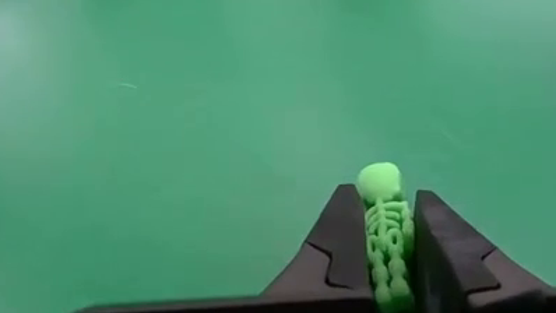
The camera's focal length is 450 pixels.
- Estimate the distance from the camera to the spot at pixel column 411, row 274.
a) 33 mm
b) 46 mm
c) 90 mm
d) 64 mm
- c) 90 mm
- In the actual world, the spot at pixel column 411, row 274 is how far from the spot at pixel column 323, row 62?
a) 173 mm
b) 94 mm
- b) 94 mm
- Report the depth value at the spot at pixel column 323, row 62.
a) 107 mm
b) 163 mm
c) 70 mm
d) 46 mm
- b) 163 mm
